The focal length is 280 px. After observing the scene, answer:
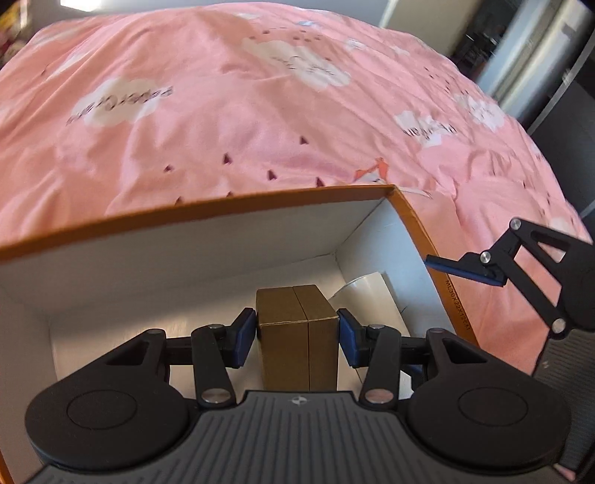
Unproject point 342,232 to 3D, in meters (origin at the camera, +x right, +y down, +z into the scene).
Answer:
(0.040, -0.014, 0.249)

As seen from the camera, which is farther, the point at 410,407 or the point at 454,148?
the point at 454,148

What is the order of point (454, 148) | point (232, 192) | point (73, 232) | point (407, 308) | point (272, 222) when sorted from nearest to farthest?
point (73, 232)
point (272, 222)
point (407, 308)
point (232, 192)
point (454, 148)

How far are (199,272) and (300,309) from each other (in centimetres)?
10.4

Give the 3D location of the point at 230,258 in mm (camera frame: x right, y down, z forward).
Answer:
(-52, 7, 208)

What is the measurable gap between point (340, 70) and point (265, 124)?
0.338m

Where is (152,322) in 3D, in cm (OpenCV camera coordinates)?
(-12.2, 6.2, 20.3)

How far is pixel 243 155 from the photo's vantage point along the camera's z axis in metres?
0.324

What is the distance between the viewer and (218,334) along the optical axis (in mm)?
102

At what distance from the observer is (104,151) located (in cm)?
26.6

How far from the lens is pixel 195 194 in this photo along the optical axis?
27.2 cm

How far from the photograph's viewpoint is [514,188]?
12.78 inches

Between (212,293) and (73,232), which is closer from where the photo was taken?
(73,232)

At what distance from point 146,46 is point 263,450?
53.2 cm

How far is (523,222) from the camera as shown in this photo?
119 mm

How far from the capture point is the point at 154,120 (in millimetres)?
305

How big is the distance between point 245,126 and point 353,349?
0.301 m

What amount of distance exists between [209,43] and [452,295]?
19.69 inches

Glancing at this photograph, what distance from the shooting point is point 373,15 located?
54.10 inches

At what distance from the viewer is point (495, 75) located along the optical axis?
207.2cm

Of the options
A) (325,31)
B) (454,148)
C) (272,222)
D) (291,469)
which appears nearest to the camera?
(291,469)

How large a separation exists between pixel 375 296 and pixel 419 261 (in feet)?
0.153
